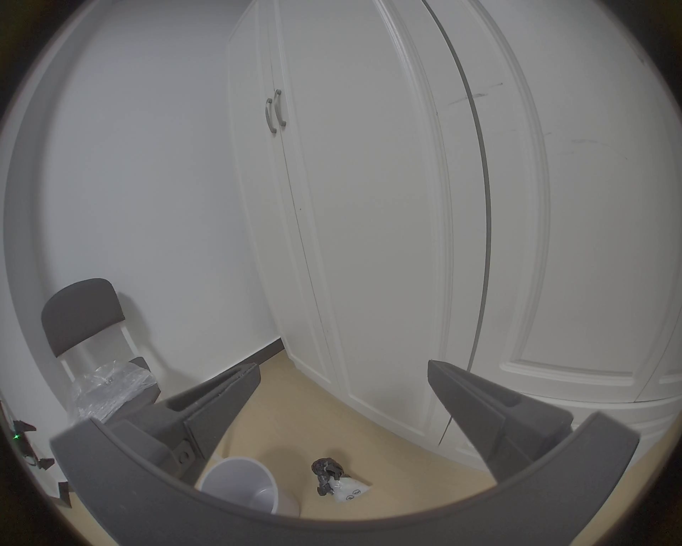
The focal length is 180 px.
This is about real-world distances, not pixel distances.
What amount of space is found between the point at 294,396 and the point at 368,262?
0.80 meters

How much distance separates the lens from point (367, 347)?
43.2 cm

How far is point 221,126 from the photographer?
27.22 inches

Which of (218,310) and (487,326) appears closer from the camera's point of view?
(487,326)

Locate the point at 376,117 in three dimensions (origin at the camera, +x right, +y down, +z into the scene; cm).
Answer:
(5.5, -23.7, 22.5)

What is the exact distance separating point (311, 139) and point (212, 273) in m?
0.79

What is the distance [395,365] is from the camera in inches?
15.17

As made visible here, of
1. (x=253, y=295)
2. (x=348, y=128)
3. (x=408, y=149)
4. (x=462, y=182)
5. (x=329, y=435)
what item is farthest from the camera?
(x=253, y=295)

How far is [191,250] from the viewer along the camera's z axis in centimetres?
70.7

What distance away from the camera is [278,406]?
716mm

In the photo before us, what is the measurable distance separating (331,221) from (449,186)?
23.0 cm

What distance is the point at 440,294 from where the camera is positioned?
0.26 meters

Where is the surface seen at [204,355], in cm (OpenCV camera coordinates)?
(-71.4, 42.9, 77.1)

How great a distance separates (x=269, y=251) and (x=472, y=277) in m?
0.60

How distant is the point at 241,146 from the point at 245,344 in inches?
38.72

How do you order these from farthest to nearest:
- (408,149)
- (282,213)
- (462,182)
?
(282,213) → (408,149) → (462,182)

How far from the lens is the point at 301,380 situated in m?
0.87

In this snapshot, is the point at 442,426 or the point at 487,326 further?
the point at 442,426

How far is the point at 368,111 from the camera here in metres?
0.23

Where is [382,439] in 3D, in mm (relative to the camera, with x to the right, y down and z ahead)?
(155, 608, 519)

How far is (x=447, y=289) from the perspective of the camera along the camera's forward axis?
252 mm

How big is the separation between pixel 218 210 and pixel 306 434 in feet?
3.55
